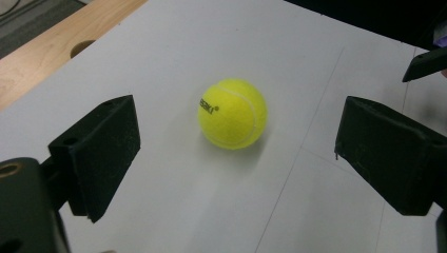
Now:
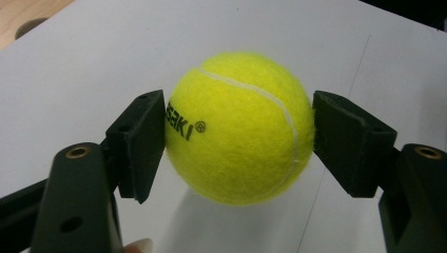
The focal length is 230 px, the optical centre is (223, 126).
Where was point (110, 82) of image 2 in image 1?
[141, 86]
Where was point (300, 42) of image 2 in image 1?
[286, 54]
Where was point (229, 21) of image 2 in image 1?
[230, 39]
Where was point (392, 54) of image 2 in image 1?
[362, 61]
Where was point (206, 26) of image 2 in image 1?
[212, 43]
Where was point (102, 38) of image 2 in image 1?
[135, 54]
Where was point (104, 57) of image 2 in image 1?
[137, 68]
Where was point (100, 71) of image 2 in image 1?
[134, 78]
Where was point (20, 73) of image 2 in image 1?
[79, 81]
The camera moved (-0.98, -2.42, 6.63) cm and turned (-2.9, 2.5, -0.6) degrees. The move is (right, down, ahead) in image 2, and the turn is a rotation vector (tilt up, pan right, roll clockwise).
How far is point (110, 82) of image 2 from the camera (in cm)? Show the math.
Match in image 1: (141, 86)
Lens distortion: small
Corrected for the turn = (141, 86) rotated by (2.9, -2.5, 0.6) degrees = (129, 72)
Shift in x = 129 - 110 = 19 px
Pixels from centre = 129 - 223 = -94 px
Depth = (focal length * move right - pixels from centre * move ahead) / shift = (230 * (-0.98) - (-94) * 6.63) / 19 = (-225.4 - (-623.22)) / 19 = 397.82 / 19 = 20.9 cm
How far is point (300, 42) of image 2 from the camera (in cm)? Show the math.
Match in image 1: (286, 54)
Lens distortion: small
Corrected for the turn = (286, 54) rotated by (2.9, -2.5, 0.6) degrees = (277, 43)
Shift in x = 277 - 300 = -23 px
Pixels from centre = 277 - 223 = 54 px
Depth = (focal length * move right - pixels from centre * move ahead) / shift = (230 * (-0.98) - 54 * 6.63) / (-23) = (-225.4 - 358.02) / (-23) = -583.42 / (-23) = 25.4 cm
